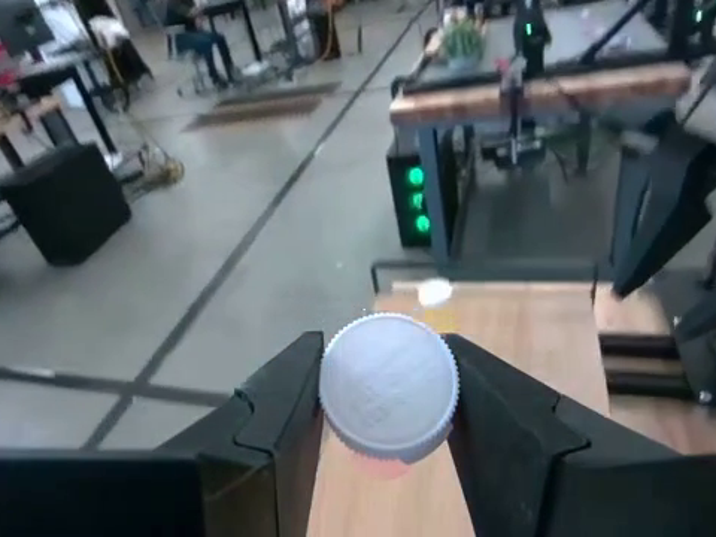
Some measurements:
Operator: Work out whether the surface at (303, 312) or the surface at (233, 76) is the more distant one.
Robot: surface at (233, 76)
Operator: What's the camera's distance to the surface at (424, 70) (centimeters)? Just the number.
Robot: 158
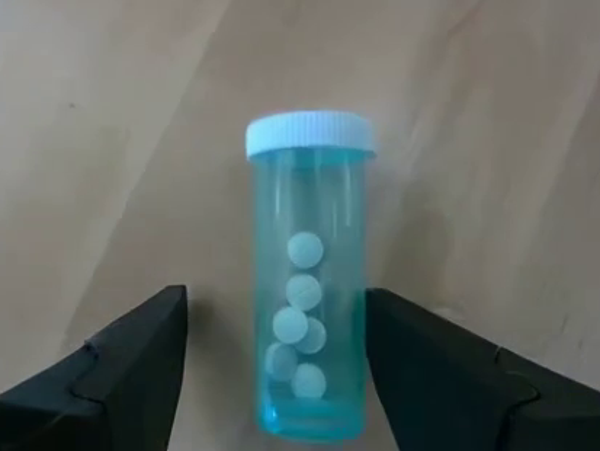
Operator: Work out whether the surface at (69, 165) or the surface at (13, 429) is the more distant one.
Robot: surface at (69, 165)
Operator: What's the camera's distance to the surface at (353, 368) (centimeters)? Just the number.
Robot: 10
